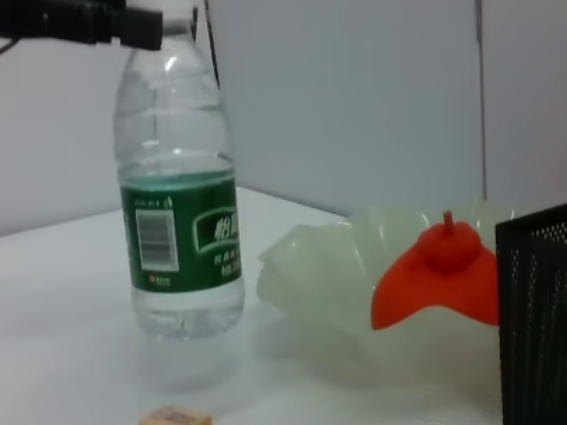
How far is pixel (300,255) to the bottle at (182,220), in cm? 13.2 centimetres
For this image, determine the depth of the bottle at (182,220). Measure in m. 0.448 metres
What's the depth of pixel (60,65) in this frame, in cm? 88.1 centimetres
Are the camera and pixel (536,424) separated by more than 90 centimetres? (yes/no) no
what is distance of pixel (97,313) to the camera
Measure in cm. 63.4 centimetres
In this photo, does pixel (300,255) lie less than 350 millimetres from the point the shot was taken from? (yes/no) no
